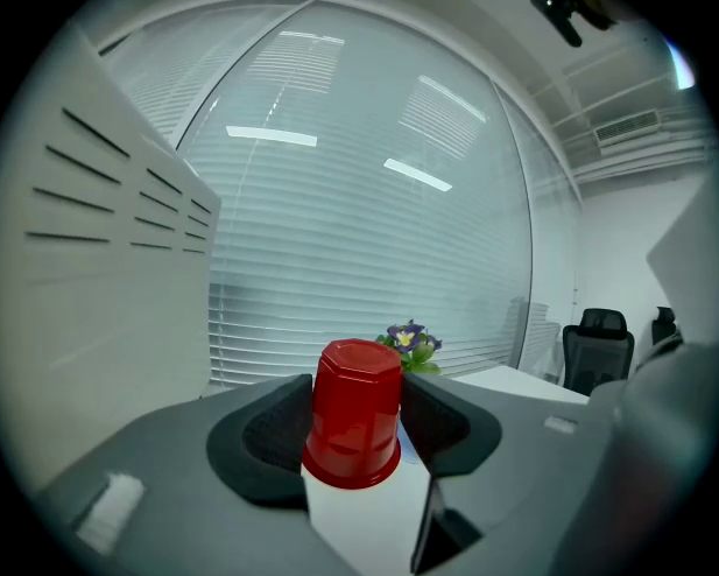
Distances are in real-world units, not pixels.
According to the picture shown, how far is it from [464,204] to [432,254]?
0.19 metres

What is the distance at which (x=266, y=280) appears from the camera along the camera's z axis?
0.28 m

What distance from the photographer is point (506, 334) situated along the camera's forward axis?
49.1cm

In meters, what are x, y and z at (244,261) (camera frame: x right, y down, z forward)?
(-0.196, -0.045, 0.267)

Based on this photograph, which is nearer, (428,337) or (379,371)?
(379,371)

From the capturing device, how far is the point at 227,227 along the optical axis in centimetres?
25.3

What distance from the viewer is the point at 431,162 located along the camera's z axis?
0.37 m

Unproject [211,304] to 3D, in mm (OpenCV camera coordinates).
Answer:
(-255, 29, 251)

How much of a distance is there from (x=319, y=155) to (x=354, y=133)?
10.4 cm

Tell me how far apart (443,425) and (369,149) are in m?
0.45

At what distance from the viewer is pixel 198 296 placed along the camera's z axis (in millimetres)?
159

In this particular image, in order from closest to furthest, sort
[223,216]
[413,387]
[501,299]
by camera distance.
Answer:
[413,387]
[223,216]
[501,299]

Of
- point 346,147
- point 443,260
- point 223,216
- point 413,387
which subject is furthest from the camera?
point 443,260

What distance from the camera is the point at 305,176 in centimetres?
28.9

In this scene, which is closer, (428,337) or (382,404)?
(382,404)

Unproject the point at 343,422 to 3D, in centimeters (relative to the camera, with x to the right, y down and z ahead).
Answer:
(-0.9, 7.1, 7.9)

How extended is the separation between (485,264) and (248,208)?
1.920ft

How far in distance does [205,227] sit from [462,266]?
503mm

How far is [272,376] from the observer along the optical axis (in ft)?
0.93

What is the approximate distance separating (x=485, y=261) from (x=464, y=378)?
32.5 cm

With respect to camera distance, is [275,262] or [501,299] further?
[501,299]

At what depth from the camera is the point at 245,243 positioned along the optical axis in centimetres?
26.5

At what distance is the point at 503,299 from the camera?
47.3 centimetres
